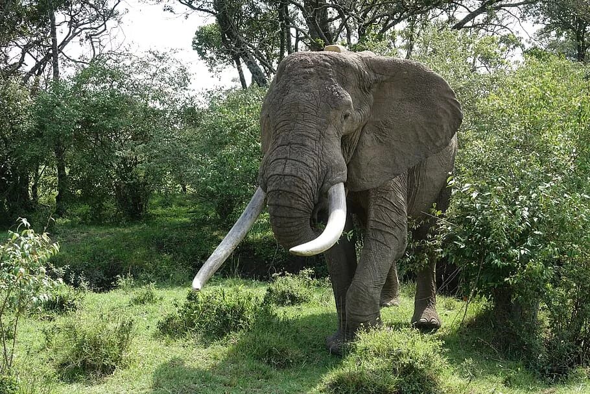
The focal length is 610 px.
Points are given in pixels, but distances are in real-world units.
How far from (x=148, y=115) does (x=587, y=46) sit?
722 inches

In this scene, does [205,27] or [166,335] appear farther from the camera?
[205,27]

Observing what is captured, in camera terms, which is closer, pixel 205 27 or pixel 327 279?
pixel 327 279

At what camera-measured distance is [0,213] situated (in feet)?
51.6

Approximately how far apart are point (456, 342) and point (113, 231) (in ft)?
33.1

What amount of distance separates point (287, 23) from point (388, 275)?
46.7 feet

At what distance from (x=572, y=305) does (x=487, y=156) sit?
1.94 meters

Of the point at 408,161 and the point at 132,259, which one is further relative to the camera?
the point at 132,259

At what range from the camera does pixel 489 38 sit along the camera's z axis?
1233cm

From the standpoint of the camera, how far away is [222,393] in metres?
5.38

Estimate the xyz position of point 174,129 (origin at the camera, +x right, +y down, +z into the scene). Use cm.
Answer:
(-318, -178, 1602)

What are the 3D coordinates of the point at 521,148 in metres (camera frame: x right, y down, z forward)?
(2.76, -0.59, 7.38)

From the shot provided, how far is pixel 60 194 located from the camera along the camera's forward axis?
15711 mm

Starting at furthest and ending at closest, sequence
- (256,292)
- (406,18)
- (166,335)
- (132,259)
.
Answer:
(406,18) → (132,259) → (256,292) → (166,335)

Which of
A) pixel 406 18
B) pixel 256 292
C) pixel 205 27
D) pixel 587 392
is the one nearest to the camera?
pixel 587 392

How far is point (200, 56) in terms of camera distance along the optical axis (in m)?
28.1

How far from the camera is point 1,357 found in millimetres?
6227

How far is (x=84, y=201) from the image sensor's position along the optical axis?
15.9 meters

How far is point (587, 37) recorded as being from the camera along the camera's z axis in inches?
1012

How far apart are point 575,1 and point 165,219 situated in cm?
1536

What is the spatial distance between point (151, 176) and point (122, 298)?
6.11 metres

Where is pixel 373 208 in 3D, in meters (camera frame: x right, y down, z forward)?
(0.82, 0.11, 6.27)

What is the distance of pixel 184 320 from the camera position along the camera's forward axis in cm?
721
